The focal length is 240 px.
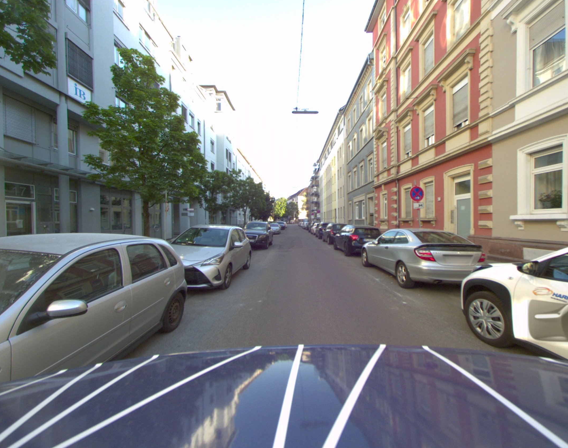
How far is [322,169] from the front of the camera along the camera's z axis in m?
53.7

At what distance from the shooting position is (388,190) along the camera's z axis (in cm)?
1613

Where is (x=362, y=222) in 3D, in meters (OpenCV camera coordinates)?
(7.86, -0.14, 23.19)

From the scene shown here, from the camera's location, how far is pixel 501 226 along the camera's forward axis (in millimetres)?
7380

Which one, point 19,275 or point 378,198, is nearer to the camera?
point 19,275

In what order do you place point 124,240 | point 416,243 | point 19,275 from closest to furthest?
point 19,275
point 416,243
point 124,240

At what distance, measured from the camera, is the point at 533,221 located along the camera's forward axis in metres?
6.13

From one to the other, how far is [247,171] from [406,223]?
44095 millimetres

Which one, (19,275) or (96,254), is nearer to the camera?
(19,275)

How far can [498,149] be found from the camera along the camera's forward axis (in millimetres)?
7416

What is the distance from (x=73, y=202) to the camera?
39.0 ft

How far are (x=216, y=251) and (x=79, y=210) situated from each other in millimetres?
9875

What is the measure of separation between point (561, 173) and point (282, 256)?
9858 millimetres

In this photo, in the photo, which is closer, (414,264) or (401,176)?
(414,264)

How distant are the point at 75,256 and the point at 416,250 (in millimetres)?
5626

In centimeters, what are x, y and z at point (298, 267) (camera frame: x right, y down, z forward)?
(58, 161, 890)

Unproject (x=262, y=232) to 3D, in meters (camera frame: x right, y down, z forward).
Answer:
(-1.22, 0.51, 14.87)

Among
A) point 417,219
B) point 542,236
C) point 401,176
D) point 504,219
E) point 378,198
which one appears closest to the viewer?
point 542,236

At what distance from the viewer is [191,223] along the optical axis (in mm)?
28585

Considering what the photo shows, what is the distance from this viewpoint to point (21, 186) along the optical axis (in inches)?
385

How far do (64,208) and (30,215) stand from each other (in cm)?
342

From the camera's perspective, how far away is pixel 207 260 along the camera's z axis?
5.67 meters

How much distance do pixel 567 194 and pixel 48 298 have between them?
31.4 ft
